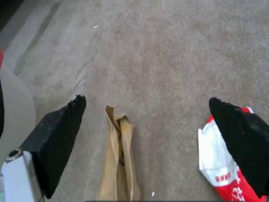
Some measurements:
Depth estimate for the crumpled brown paper bag near (120,158), please. Report lengths in centimetres.

The crumpled brown paper bag near (120,158) sits about 30.8 centimeters away.

The spot at (180,64) or the spot at (104,166), which one's closer?

The spot at (104,166) sits closer.

How far does the camera sit from the spot at (138,187) (centimetres)?

Depth: 29.6 centimeters.

What's the camera's distance to the spot at (65,196) (centimetres)?

34.7 centimeters from the camera.

